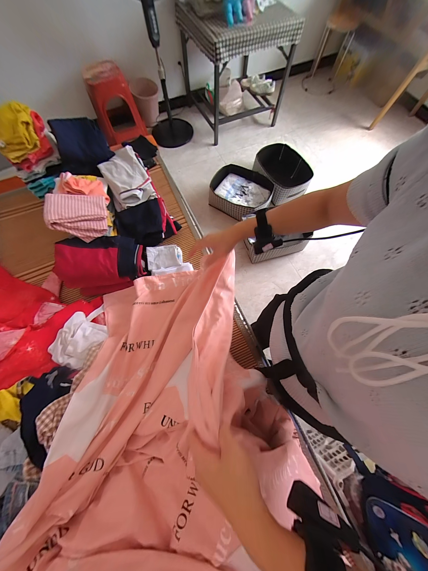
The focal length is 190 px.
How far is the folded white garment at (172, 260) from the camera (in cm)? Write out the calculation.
Edges: (147, 269), (191, 264)
Actual span ≈ 19.3 cm
Span in the image = √((191 − 147)² + (269 − 264)²) = 44 px
Distance from the camera = focal length × actual span / span in the image = 190 × 19.3 / 44 = 83.3 cm
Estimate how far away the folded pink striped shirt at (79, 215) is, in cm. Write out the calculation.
Edges: (43, 215), (108, 215)
Actual span ≈ 25.3 cm
Span in the image = 108 − 43 = 65 px
Distance from the camera = focal length × actual span / span in the image = 190 × 25.3 / 65 = 74.0 cm
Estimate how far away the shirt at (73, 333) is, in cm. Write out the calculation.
Edges: (102, 304), (54, 362)
Actual span ≈ 28.2 cm
Span in the image = √((102 − 54)² + (362 − 304)²) = 75 px
Distance from the camera = focal length × actual span / span in the image = 190 × 28.2 / 75 = 71.4 cm
